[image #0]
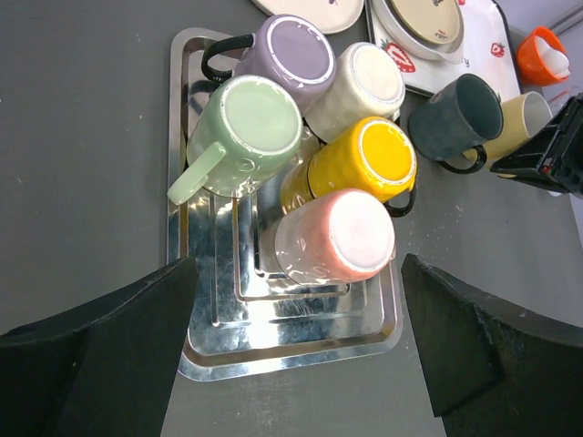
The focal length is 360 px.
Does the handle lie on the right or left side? Left
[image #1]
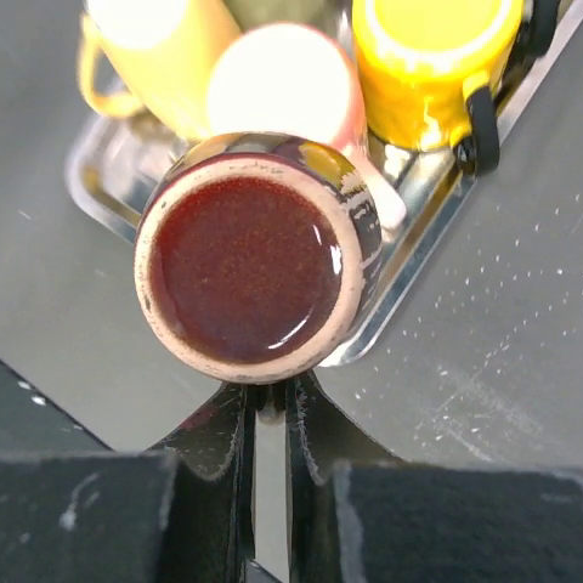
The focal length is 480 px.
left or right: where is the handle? Right
